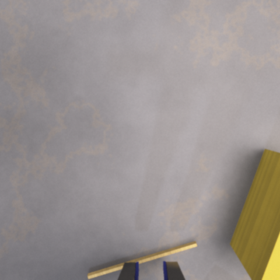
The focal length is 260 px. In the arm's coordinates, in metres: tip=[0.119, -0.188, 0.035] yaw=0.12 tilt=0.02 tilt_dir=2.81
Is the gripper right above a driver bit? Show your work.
Driver bit: pixel (143, 259)
Spot straight below the gripper: (151, 254)
Offset right in the picture ≈ -0.004 m
Offset up in the picture ≈ -0.002 m
Picture right, in the arm's axes = (cos(yaw), sin(yaw)) = (cos(0.12), sin(0.12)) = (0.993, 0.120)
Picture up, in the arm's axes = (-sin(yaw), cos(yaw)) = (-0.120, 0.993)
Move = offset right · picture right + offset up · picture up = -0.004 · (0.993, 0.120) + (-0.002) · (-0.120, 0.993) = (-0.004, -0.002) m
New position = tip + move = (0.119, -0.188) + (-0.004, -0.002) = (0.115, -0.190) m
Distance to move = √((-0.004)² + (-0.002)²) = 0.004 m
Lined up (within 0.02 m)? 0.004 < 0.02, so yes
